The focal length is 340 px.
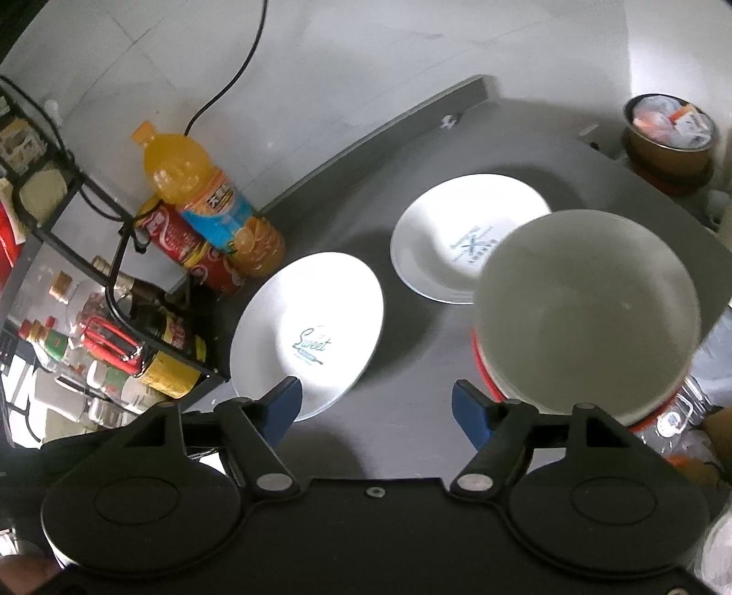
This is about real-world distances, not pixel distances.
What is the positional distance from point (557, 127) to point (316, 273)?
2.114 feet

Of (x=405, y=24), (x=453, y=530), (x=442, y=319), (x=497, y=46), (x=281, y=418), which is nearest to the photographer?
(x=453, y=530)

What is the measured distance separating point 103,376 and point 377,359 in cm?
38.8

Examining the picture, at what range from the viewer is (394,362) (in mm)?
334

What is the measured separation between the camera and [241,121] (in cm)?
39.7

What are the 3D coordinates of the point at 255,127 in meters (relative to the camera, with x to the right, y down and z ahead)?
(-0.168, -0.242, 0.412)

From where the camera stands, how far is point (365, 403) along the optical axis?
324mm

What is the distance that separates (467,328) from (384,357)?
0.088 metres

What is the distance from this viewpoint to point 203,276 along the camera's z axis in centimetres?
45.7

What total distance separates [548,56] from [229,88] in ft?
1.940

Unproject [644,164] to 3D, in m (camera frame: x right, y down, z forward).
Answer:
(0.571, -0.288, 0.507)

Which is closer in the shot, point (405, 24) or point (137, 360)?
point (137, 360)

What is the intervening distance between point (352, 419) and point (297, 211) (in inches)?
13.40

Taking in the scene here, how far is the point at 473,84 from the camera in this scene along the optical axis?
474 millimetres

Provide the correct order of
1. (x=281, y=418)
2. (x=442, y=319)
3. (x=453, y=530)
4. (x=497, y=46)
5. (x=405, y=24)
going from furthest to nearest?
1. (x=497, y=46)
2. (x=405, y=24)
3. (x=442, y=319)
4. (x=281, y=418)
5. (x=453, y=530)

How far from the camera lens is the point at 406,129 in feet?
1.621

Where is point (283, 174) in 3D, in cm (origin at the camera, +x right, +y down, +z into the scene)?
(-13.9, -19.3, 48.1)

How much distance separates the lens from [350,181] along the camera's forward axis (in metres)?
0.519

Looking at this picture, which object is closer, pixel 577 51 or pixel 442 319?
pixel 442 319

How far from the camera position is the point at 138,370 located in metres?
0.345

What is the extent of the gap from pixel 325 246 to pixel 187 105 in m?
0.284

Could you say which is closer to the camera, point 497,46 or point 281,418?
point 281,418

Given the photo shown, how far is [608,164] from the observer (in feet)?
1.096
